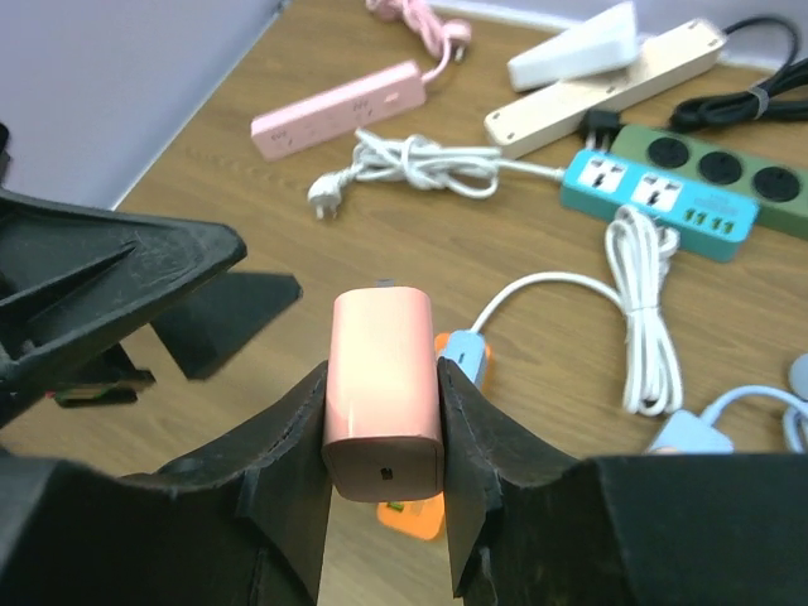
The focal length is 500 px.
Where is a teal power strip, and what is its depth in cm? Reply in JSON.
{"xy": [711, 217], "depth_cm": 41.5}
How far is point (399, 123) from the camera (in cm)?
57.3
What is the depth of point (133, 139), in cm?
66.0
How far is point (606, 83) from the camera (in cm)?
49.6
